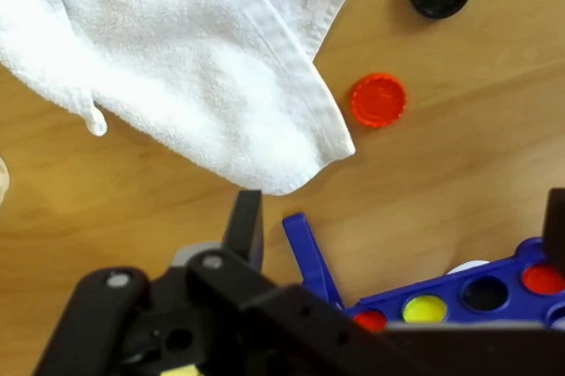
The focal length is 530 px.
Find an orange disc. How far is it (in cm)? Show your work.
Location: (379, 94)
Endpoints: (350, 100), (405, 100)
Span in the image = 405 − 350 = 55 px
Actual span ≈ 3.1 cm
Depth = focal length × actual span ÷ span in the image = 530 × 3.1 ÷ 55 = 29.9 cm
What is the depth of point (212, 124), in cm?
27.9
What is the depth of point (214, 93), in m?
0.27
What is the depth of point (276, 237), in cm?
35.3
